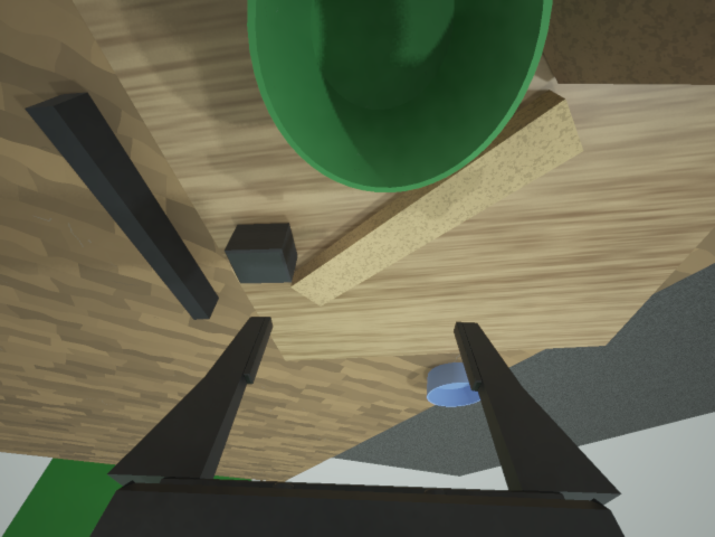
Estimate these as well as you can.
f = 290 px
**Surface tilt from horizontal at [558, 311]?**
0°.

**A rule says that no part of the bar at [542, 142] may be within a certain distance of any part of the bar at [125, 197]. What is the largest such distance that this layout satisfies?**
0.07 meters.

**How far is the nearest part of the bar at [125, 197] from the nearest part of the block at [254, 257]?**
0.04 meters.

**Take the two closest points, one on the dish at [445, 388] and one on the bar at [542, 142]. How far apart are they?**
0.17 meters.

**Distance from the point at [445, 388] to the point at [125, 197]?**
0.35 meters.

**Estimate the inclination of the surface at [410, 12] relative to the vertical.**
90°.

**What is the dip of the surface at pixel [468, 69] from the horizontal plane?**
85°.

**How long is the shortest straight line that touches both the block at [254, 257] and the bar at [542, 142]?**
0.01 meters.

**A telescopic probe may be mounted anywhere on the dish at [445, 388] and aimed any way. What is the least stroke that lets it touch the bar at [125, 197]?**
0.23 meters.

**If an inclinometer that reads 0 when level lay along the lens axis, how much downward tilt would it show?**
45°.

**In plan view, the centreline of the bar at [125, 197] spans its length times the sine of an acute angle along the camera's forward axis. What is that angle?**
86°.

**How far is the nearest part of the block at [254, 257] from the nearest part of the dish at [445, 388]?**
0.21 meters.

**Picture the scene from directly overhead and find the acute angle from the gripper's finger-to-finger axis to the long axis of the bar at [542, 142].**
42°.

